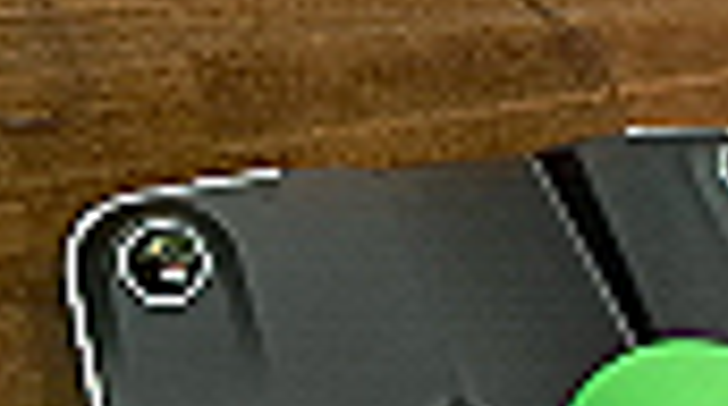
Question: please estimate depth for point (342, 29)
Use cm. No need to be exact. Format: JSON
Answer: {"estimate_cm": 96}

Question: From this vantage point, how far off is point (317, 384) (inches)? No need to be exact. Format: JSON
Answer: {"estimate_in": 20}

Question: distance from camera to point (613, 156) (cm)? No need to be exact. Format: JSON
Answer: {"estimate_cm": 67}

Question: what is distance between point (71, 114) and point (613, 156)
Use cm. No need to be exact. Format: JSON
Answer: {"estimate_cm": 54}

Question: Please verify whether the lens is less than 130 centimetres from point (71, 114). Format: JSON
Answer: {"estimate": true}

